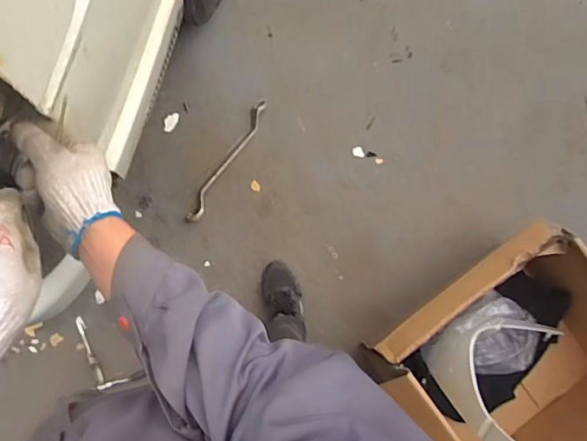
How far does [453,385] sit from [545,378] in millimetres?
446

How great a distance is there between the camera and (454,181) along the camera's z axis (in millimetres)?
1524

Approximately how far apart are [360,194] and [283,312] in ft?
1.422

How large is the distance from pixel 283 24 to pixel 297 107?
0.249 metres

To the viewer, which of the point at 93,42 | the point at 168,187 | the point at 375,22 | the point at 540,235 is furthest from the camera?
the point at 375,22

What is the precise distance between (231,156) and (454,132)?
2.557 feet

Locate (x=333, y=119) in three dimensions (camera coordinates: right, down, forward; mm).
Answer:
(120, -303, 1471)

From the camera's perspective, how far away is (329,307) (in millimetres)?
1413

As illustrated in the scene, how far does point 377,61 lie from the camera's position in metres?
1.515

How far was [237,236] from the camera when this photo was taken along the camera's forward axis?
1370 mm

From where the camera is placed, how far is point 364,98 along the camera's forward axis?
1490 millimetres

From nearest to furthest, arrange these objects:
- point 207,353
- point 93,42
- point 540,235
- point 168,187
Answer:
point 207,353
point 93,42
point 540,235
point 168,187

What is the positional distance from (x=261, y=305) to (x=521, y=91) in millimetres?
1019

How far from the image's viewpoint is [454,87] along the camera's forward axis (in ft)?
5.318

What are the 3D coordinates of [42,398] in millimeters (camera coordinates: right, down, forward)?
(-651, 461, 1262)

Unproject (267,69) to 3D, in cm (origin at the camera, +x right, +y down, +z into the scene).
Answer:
(-7.7, -43.9, 143.1)

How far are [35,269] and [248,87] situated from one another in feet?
3.690

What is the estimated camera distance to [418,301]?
4.807 ft

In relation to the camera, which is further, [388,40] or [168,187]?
[388,40]

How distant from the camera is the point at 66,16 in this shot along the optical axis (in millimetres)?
447

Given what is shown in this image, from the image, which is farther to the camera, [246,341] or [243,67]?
[243,67]

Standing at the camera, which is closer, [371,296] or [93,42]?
[93,42]

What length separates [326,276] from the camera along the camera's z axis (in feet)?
4.625
